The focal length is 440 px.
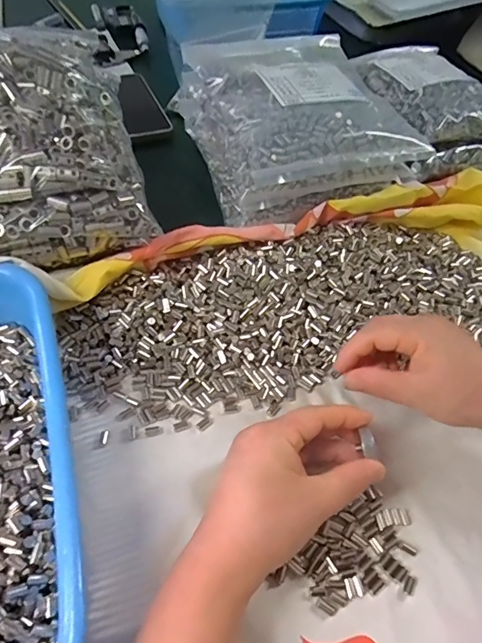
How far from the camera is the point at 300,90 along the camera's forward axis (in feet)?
1.393

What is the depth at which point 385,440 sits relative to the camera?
0.343 m

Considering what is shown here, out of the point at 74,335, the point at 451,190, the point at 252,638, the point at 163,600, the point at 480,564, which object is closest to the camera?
the point at 163,600

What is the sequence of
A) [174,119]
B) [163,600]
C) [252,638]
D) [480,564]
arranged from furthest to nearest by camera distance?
[174,119], [480,564], [252,638], [163,600]

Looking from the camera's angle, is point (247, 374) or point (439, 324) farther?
point (247, 374)

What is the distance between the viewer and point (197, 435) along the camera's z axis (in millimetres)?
336

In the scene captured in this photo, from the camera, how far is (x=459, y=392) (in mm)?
285

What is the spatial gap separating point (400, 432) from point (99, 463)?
0.228m

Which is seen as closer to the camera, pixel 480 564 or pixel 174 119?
pixel 480 564

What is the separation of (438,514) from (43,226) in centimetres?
34.9

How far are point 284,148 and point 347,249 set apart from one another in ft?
0.378

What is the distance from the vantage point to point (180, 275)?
0.403 m

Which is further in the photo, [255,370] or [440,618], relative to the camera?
[255,370]

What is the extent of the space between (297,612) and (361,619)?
0.039 m

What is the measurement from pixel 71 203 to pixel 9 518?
0.213m

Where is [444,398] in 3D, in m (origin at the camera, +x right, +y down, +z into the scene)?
(0.132, 0.050, 0.289)

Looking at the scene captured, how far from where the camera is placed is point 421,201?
477mm

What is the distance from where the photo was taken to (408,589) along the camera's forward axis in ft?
0.922

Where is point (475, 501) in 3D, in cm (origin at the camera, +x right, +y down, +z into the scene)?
(16.8, 12.9, 31.9)

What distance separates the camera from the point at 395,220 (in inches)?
18.48

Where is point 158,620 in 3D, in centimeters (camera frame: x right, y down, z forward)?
(-4.0, 14.6, 21.7)

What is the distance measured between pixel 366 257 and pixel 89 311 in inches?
10.33

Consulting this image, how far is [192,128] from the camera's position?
1.696ft
